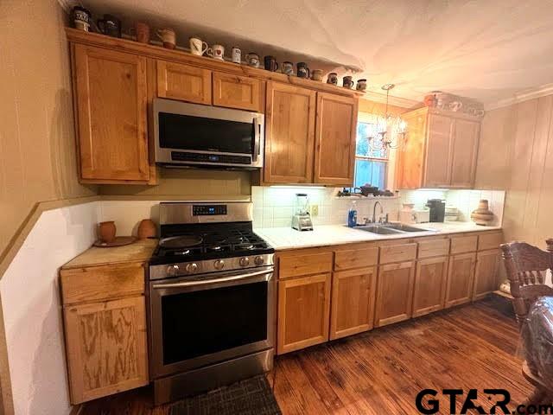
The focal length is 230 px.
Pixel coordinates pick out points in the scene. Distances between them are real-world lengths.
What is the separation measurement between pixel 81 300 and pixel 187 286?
21.8 inches

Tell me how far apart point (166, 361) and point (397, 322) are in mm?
2086

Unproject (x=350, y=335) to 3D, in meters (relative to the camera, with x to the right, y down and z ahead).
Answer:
(0.69, 1.19, 2.15)

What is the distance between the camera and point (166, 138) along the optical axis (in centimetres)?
157

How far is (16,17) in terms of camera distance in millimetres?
977

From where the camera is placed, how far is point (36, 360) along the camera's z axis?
3.41 feet

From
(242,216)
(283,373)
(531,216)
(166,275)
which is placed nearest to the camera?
(166,275)

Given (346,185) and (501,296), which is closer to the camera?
(346,185)

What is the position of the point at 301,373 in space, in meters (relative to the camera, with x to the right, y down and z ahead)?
(0.18, 1.24, 1.74)

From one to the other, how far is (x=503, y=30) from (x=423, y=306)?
2.36 metres

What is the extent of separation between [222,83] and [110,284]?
5.01 ft

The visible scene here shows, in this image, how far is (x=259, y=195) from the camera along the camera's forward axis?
2254 millimetres

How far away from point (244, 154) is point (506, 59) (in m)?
2.31

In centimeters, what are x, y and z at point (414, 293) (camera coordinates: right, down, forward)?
(137, 86, 230)

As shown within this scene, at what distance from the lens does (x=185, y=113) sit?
1.60 meters

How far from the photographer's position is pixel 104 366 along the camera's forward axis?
4.49 ft

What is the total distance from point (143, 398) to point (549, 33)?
364 cm

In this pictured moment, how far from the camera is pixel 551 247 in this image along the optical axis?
1.33 metres

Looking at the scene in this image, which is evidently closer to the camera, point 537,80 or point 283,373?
point 283,373

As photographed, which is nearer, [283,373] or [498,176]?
[283,373]

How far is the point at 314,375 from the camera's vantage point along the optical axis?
1.71m

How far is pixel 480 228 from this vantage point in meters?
2.67

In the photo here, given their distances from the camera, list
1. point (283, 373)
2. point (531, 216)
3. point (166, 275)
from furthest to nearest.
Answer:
point (531, 216), point (283, 373), point (166, 275)
